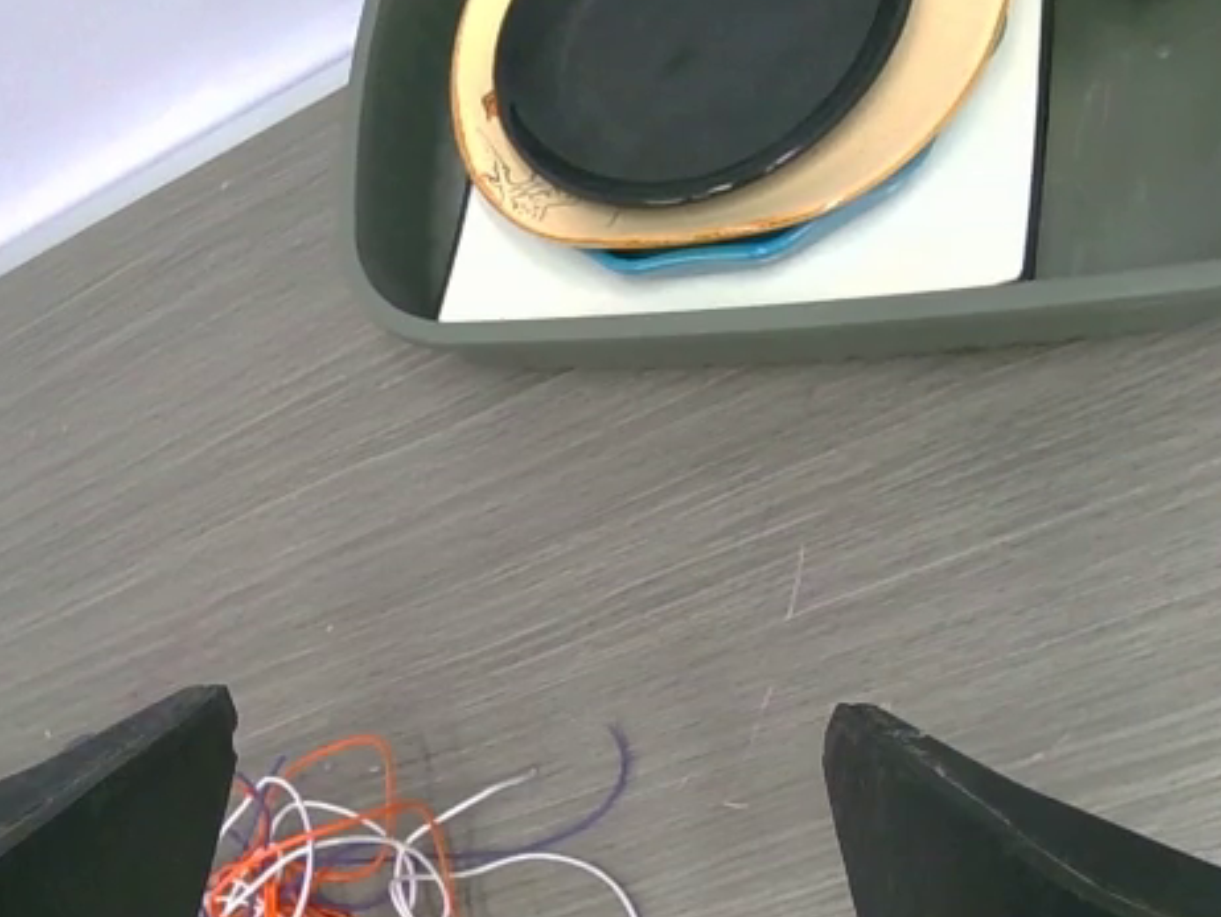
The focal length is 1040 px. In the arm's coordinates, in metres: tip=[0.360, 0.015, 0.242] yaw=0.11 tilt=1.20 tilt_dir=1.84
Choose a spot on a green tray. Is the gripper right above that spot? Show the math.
Green tray: pixel (1211, 104)
Spot straight below the gripper: (785, 844)
Gap right in the picture: about 0.160 m
Gap up in the picture: about 0.235 m
Picture right, in the arm's axes = (cos(yaw), sin(yaw)) = (cos(0.11), sin(0.11)) = (0.994, 0.110)
Picture up, in the arm's axes = (-sin(yaw), cos(yaw)) = (-0.110, 0.994)
Move = gap right * picture right + gap up * picture up = 0.160 * (0.994, 0.110) + 0.235 * (-0.110, 0.994) = (0.133, 0.251) m
New position = tip + move = (0.360, 0.015) + (0.133, 0.251) = (0.493, 0.266) m
Length of the move = sqrt(0.133^2 + 0.251^2) = 0.284 m
Lined up (within 0.02 m)? 0.284 >= 0.02, so no
